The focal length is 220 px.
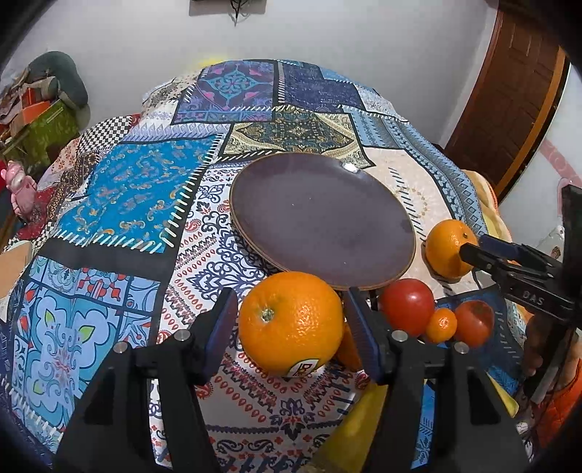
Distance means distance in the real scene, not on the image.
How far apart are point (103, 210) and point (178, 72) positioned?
1.236 m

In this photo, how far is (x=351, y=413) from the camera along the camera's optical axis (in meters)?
0.095

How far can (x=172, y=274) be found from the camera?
0.520 ft

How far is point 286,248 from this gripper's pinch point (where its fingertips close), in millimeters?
58

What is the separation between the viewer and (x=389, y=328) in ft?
0.254

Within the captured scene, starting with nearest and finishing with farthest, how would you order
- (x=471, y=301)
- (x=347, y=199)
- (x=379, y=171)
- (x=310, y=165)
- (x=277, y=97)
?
(x=471, y=301) → (x=347, y=199) → (x=310, y=165) → (x=379, y=171) → (x=277, y=97)

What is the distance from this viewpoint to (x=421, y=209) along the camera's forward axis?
0.270 metres

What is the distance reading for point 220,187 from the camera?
22.6 cm

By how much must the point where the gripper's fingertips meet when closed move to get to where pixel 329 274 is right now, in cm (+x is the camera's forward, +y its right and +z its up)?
(4.2, 3.0, 0.4)

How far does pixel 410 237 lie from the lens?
0.214m

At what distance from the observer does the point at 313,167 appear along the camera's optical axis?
27.0 centimetres

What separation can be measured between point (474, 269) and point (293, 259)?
0.244 meters

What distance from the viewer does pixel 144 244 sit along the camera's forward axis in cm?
17.0

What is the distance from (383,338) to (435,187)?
0.304 metres

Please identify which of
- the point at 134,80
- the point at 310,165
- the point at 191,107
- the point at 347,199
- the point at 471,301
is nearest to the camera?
the point at 471,301

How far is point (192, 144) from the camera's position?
1.071ft

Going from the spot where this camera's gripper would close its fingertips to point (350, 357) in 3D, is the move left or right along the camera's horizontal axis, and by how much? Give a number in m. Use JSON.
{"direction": "right", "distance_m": 0.036}

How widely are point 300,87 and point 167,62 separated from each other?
103.4 centimetres

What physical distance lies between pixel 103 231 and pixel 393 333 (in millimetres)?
252

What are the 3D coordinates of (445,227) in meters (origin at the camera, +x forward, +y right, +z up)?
(0.199, 0.164, 0.008)

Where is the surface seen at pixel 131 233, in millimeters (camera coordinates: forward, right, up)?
(174, -153, 1)

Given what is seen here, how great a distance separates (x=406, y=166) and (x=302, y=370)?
0.346 m

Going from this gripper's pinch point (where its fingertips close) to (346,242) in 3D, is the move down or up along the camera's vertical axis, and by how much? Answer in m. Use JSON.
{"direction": "up", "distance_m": 0.028}

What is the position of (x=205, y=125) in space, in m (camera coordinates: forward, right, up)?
(0.357, -0.160, 0.202)

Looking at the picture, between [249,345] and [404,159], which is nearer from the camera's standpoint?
[249,345]

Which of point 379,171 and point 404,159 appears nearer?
point 379,171
